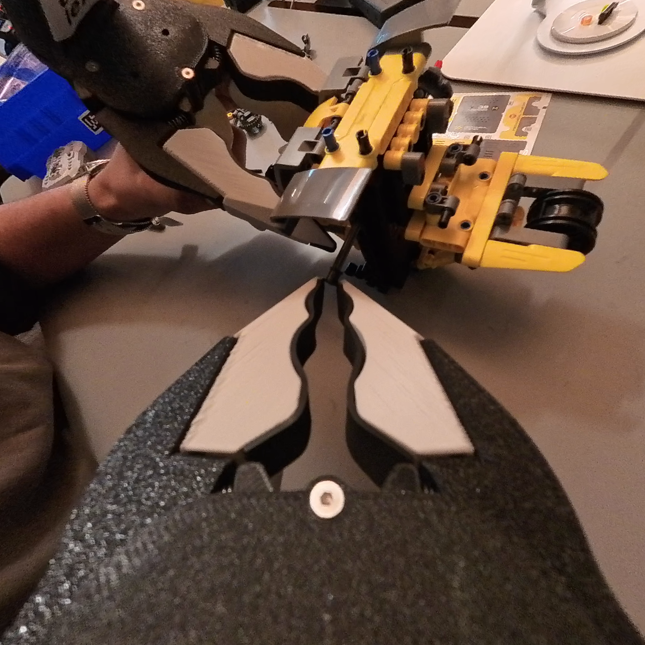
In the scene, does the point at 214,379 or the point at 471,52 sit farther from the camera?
the point at 471,52

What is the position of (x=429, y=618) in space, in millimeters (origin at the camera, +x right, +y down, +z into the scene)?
(14, 39, 41)

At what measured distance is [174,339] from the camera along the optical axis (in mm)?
277

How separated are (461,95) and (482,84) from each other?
23 millimetres

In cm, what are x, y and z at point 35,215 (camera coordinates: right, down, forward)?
(-25.8, -9.7, 27.5)

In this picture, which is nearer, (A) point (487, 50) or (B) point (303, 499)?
(B) point (303, 499)

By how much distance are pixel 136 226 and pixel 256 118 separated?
0.678 ft

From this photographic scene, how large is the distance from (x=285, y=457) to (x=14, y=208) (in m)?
0.37

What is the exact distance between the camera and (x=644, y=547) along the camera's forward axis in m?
0.13

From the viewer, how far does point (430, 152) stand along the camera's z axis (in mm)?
148

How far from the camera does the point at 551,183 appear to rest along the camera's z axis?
138 mm

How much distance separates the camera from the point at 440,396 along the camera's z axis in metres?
0.08

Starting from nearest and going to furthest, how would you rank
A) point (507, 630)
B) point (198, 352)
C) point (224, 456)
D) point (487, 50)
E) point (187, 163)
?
point (507, 630), point (224, 456), point (187, 163), point (198, 352), point (487, 50)

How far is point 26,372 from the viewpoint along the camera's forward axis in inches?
10.24

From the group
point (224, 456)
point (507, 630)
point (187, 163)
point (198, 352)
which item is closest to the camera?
point (507, 630)

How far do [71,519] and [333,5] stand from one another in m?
0.69

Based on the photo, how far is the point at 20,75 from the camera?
0.51 metres

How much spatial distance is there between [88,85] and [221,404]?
17.9 centimetres

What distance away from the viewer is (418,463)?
0.06 meters

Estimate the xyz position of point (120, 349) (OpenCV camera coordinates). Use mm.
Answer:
(-194, 25, 295)

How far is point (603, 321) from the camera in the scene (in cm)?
17.1

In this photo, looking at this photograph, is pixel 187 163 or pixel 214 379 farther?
pixel 187 163

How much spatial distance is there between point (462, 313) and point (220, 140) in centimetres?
18.2
